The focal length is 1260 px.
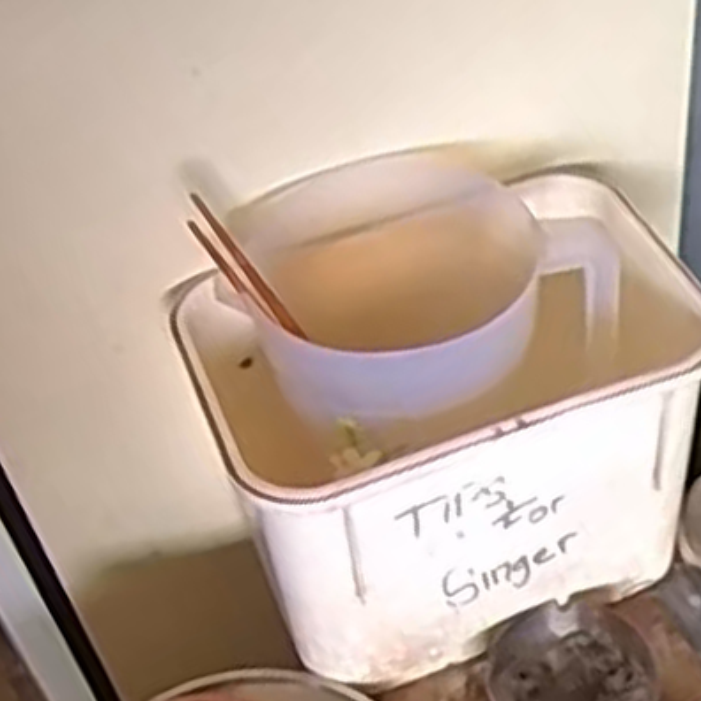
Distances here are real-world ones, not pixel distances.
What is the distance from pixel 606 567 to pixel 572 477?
0.105 metres

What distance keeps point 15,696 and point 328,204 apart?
1.424 meters

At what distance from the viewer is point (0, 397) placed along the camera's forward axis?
2.618ft

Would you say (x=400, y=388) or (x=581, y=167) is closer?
(x=400, y=388)

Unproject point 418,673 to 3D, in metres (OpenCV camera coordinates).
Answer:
(0.042, 0.198, 0.763)

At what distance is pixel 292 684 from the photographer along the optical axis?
0.744 m

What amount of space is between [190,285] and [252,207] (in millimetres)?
58

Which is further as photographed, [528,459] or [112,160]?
[112,160]

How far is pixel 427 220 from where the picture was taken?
76.4cm

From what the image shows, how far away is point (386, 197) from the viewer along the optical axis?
748 millimetres

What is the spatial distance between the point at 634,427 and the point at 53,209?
1.866 ft

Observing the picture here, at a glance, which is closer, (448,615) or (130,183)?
(448,615)

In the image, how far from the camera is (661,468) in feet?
2.316

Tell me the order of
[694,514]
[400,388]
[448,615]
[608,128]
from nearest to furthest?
[400,388] < [448,615] < [694,514] < [608,128]

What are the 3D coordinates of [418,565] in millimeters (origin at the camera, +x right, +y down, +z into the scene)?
(37, 118, 687)

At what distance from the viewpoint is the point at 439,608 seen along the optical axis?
0.724 m

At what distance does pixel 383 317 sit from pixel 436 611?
18.9cm

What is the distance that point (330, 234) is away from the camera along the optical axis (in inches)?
29.87

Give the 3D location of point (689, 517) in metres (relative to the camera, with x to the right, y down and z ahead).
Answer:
(0.223, 0.110, 0.813)

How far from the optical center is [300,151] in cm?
89.2

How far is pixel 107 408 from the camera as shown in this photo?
0.795 m

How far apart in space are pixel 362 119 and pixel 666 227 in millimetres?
224

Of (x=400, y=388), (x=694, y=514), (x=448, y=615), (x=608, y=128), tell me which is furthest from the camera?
(x=608, y=128)
